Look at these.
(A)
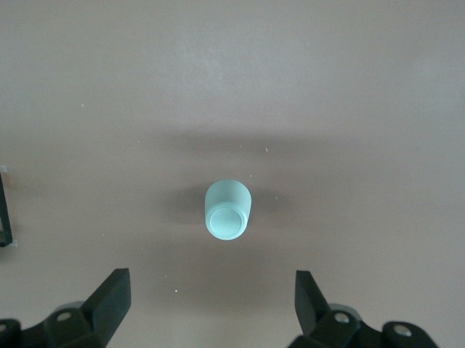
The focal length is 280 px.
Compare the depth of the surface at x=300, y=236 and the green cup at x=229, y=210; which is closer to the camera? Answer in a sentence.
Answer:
In the depth comparison of the surface at x=300, y=236 and the green cup at x=229, y=210, the closer one is the green cup at x=229, y=210.
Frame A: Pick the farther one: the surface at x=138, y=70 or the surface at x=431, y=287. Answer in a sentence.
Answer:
Of the surface at x=138, y=70 and the surface at x=431, y=287, the one with the larger depth is the surface at x=431, y=287.
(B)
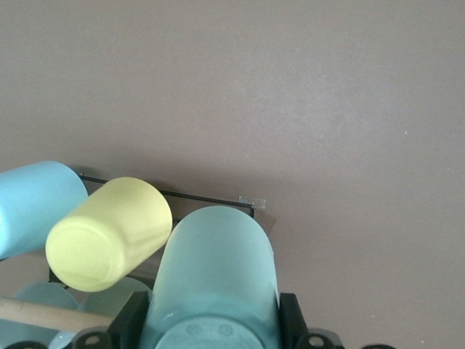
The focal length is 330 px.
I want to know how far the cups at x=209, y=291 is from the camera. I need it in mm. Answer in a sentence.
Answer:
In camera coordinates, the cups at x=209, y=291 have a depth of 138mm.
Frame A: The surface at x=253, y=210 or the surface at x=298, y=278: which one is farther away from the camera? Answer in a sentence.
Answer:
Measured from the camera, the farther of the surface at x=253, y=210 and the surface at x=298, y=278 is the surface at x=253, y=210.
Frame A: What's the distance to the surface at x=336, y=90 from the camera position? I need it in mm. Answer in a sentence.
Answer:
In camera coordinates, the surface at x=336, y=90 has a depth of 414mm.
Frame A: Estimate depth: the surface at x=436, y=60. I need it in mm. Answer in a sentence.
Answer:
The picture puts the surface at x=436, y=60 at a depth of 401mm.
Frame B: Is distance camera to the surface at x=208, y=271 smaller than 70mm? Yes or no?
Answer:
no
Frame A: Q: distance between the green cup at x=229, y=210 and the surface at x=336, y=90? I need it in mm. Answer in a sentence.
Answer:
In the real scene, the green cup at x=229, y=210 and the surface at x=336, y=90 are separated by 237mm, point to point.
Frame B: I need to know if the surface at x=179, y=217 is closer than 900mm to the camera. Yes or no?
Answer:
yes
